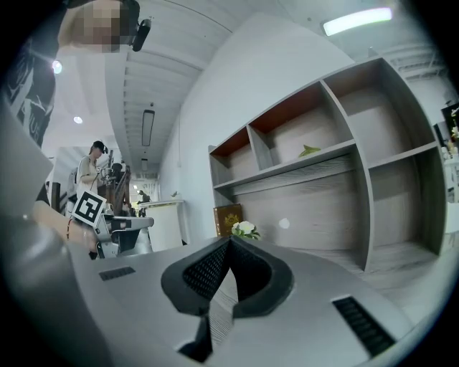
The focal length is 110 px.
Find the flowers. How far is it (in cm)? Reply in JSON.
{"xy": [244, 229], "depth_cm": 41.9}
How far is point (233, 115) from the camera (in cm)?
68.4
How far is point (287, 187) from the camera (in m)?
0.423
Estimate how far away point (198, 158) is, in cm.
108.7
